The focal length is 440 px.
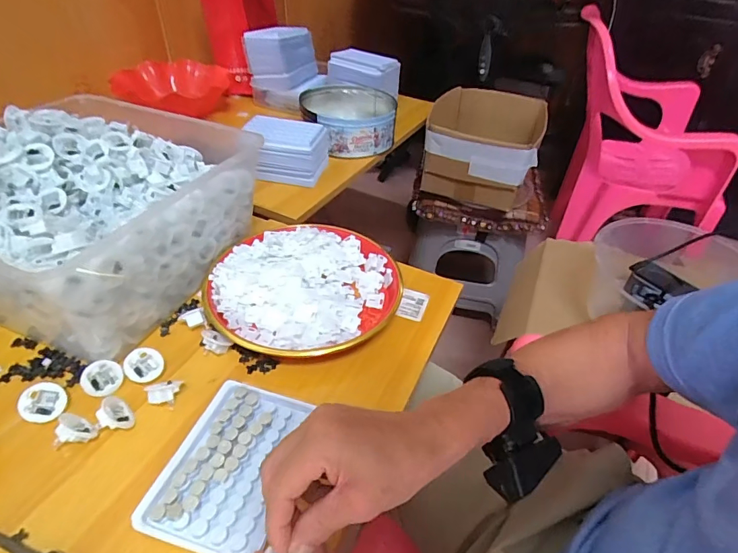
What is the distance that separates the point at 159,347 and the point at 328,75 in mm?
647

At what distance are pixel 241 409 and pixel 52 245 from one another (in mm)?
209

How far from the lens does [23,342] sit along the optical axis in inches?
17.50

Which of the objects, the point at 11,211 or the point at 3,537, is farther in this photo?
the point at 11,211

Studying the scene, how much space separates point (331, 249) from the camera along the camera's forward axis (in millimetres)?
560

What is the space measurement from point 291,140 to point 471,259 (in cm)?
52.5

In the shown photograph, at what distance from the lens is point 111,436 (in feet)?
1.25

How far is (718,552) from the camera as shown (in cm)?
23.6

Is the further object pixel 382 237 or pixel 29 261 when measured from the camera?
pixel 382 237

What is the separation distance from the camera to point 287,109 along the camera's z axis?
897 mm

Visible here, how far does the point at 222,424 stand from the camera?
381mm

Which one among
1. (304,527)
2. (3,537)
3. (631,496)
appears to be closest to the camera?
(304,527)

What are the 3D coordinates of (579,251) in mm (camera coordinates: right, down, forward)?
(342, -41, 701)

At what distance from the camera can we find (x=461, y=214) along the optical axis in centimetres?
93.5

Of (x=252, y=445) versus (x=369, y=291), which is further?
(x=369, y=291)

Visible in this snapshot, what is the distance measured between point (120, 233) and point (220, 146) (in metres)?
0.21

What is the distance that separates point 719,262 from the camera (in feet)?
2.89

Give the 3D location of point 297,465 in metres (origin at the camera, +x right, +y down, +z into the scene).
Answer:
(-0.043, 0.117, 0.276)

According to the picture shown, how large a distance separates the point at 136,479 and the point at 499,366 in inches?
12.13

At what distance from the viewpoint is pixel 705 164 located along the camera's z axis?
914 mm

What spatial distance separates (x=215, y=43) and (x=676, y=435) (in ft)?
3.14

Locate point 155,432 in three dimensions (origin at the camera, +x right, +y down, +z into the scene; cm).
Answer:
(-18.6, 13.7, 39.5)

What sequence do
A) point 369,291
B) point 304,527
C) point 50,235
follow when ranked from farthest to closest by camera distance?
point 369,291 > point 50,235 > point 304,527
